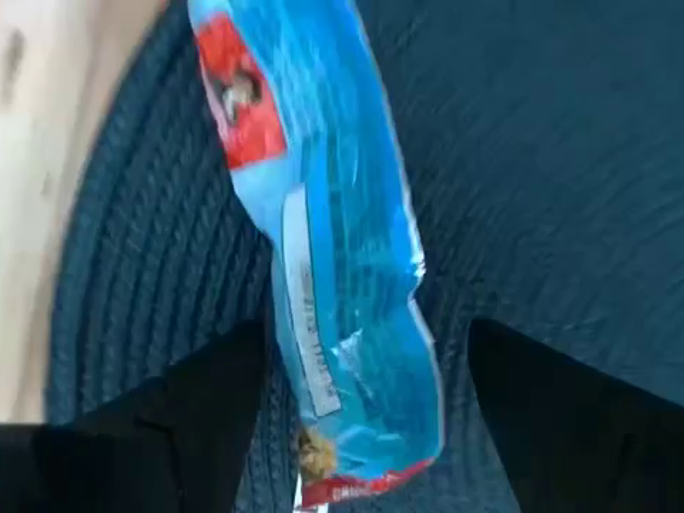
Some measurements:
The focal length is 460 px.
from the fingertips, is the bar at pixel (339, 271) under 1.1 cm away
Nope
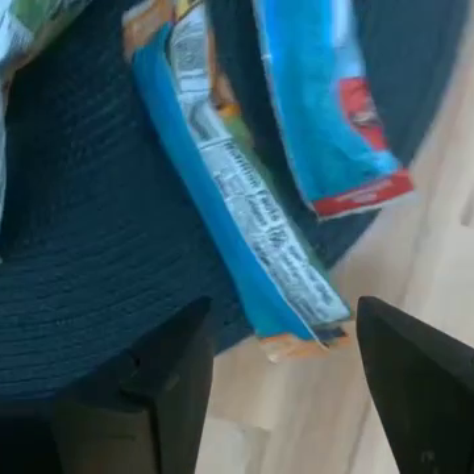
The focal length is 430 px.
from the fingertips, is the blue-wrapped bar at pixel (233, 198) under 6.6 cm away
Yep
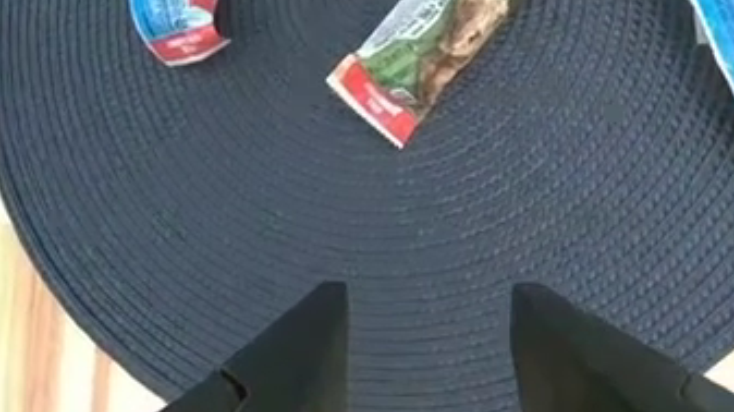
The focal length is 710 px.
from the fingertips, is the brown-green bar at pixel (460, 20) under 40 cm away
Yep
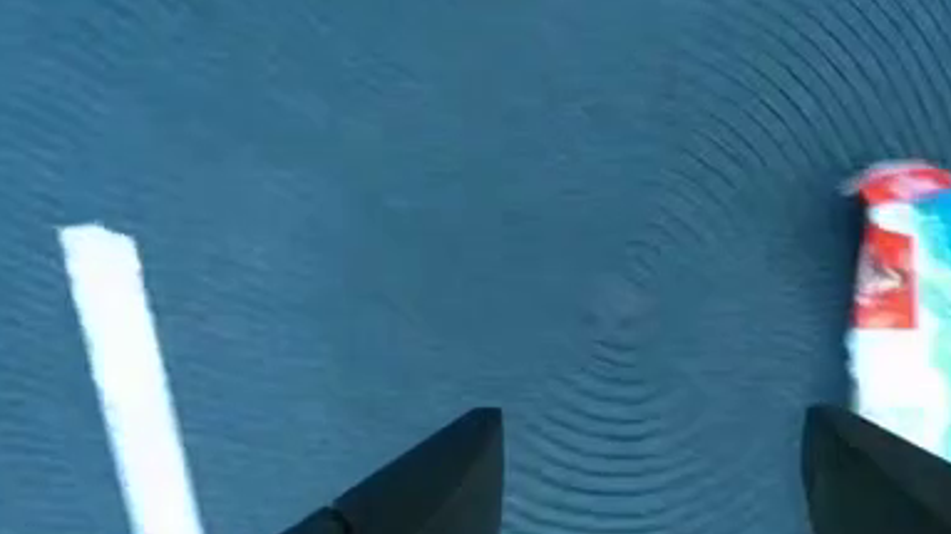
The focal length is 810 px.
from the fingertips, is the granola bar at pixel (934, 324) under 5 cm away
Nope
